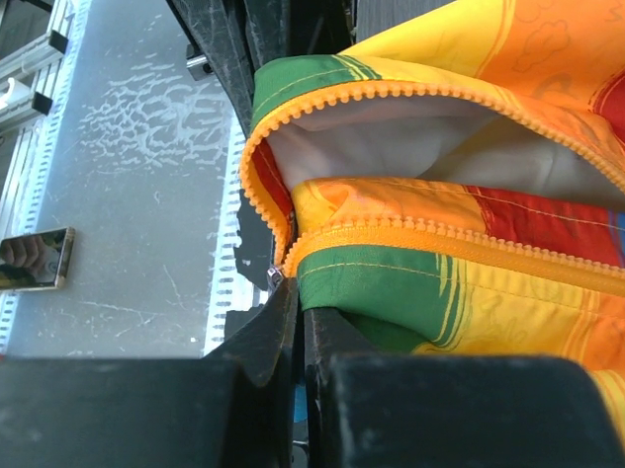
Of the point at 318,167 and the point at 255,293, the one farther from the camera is the point at 255,293.
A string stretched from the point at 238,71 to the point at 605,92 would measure 15 cm.
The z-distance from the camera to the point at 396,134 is 14 cm.
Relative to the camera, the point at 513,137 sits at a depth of 16 cm.
